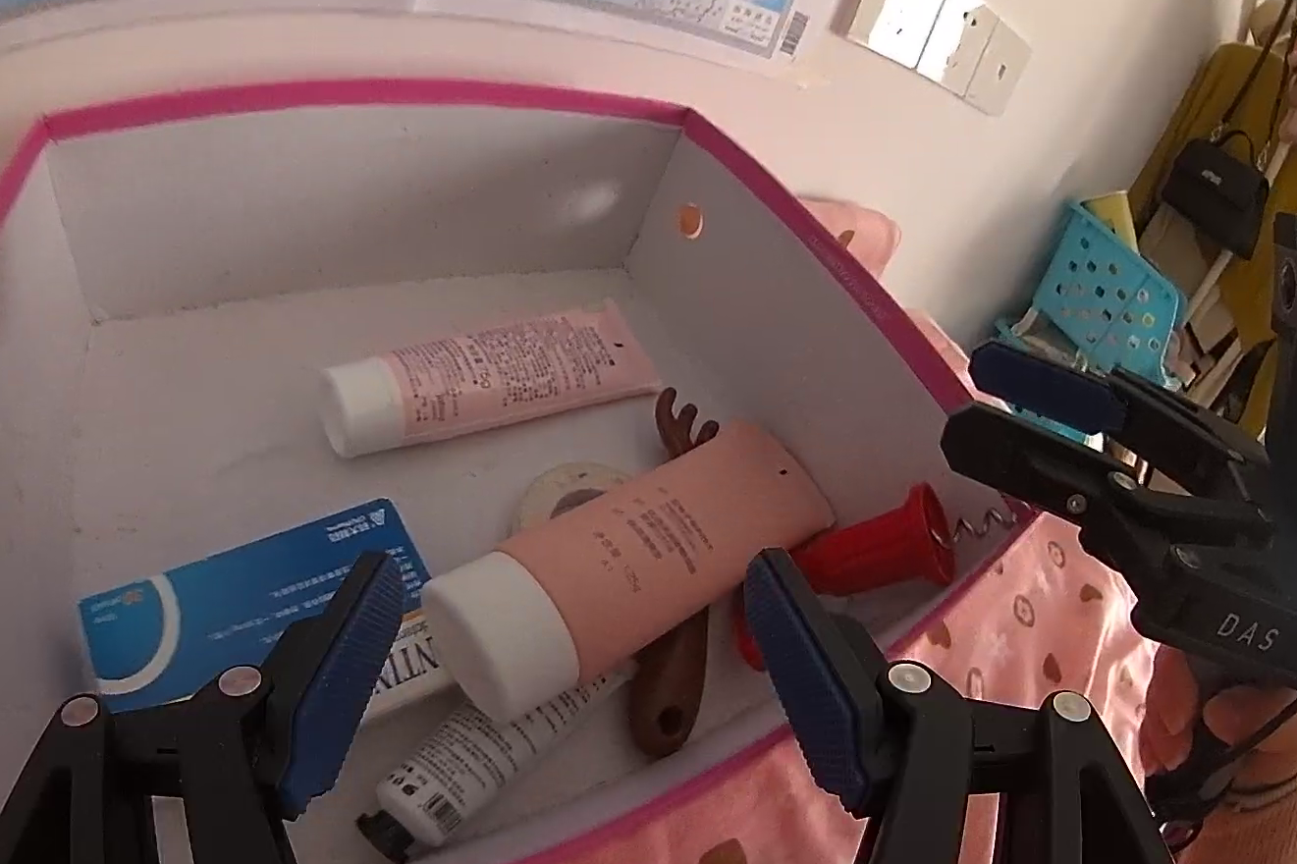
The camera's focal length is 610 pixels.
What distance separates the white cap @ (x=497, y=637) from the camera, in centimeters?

13.7 cm

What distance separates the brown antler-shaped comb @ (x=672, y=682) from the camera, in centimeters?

18.1 cm

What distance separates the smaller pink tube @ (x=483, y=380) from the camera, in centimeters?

22.0 cm

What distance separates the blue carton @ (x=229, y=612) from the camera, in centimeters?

13.9 cm

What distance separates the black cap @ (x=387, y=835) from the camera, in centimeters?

12.1 cm

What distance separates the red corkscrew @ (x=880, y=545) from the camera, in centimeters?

17.9 cm

